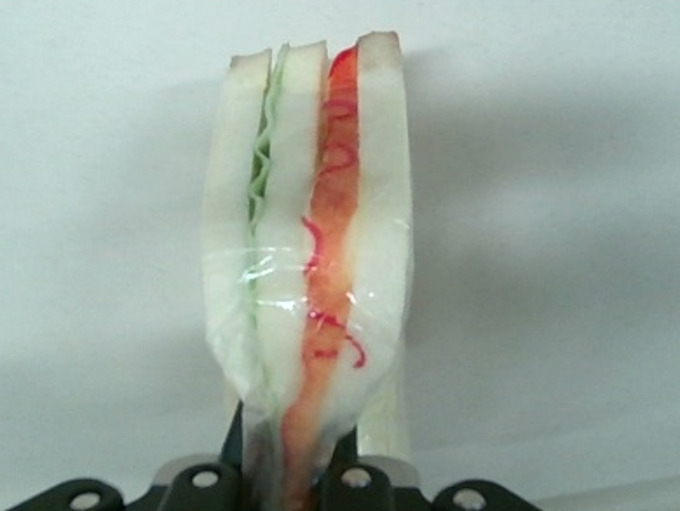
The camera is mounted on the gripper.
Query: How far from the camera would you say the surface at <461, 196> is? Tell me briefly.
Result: 23.3 centimeters, roughly.
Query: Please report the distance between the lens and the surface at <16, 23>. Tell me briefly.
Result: I'd say 21.3 centimeters.
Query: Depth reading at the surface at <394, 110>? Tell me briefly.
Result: Maybe 17.1 centimeters.
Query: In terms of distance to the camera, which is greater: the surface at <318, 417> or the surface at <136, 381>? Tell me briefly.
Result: The surface at <136, 381> is more distant.
